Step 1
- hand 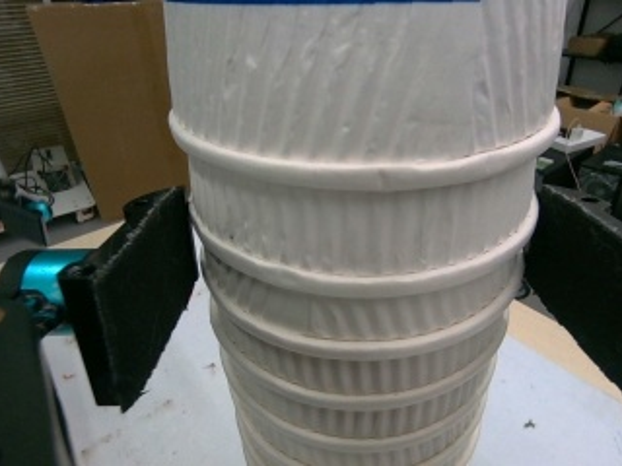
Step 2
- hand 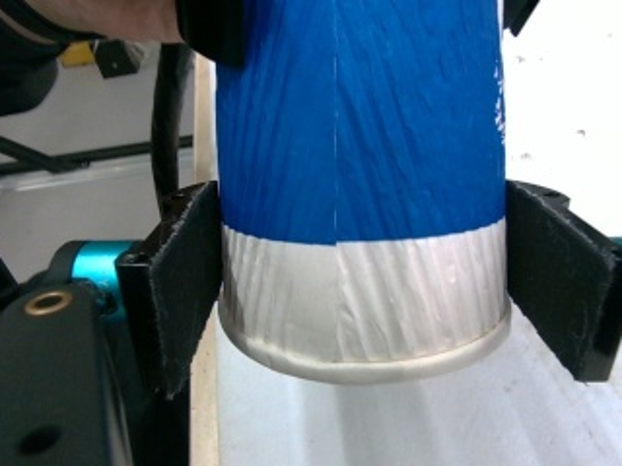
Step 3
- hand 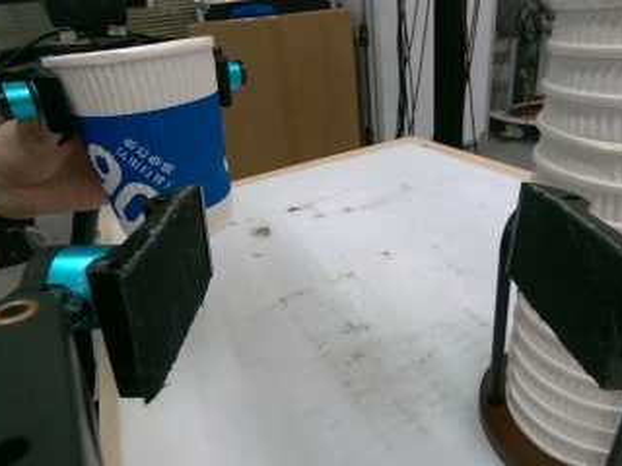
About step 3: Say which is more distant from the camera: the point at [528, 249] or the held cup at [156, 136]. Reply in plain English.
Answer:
Comparing how far the point at [528, 249] and the held cup at [156, 136] are from the camera, the farther is the held cup at [156, 136].
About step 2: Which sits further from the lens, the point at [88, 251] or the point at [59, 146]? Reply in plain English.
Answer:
Of the two, the point at [59, 146] and the point at [88, 251], the farther is the point at [59, 146].
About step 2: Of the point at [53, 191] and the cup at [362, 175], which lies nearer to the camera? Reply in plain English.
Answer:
Comparing the point at [53, 191] with the cup at [362, 175], the nearer to the camera is the cup at [362, 175].
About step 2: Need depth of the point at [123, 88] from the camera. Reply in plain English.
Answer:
The point at [123, 88] has a depth from the camera of 80.6 in.
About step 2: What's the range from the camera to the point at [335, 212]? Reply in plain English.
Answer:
The point at [335, 212] is at a depth of 3.1 in.
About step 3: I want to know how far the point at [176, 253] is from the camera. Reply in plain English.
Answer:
Seen from the camera, the point at [176, 253] lies at a depth of 3.6 in.
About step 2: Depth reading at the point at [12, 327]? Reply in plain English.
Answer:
The range from the camera to the point at [12, 327] is 2.6 in.
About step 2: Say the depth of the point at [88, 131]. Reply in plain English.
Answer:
The distance between the camera and the point at [88, 131] comes out to 70.2 in.
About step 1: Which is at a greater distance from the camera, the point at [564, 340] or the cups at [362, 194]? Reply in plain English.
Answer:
Between the point at [564, 340] and the cups at [362, 194], the object deeper in the scene is the point at [564, 340].
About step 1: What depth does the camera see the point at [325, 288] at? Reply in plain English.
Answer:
Relative to the camera, the point at [325, 288] sits at a depth of 2.5 in.
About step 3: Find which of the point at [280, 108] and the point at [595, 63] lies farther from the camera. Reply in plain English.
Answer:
Comparing the point at [595, 63] and the point at [280, 108], the more distant object is the point at [280, 108].
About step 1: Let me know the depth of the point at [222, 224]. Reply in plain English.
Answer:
Relative to the camera, the point at [222, 224] sits at a depth of 2.8 in.
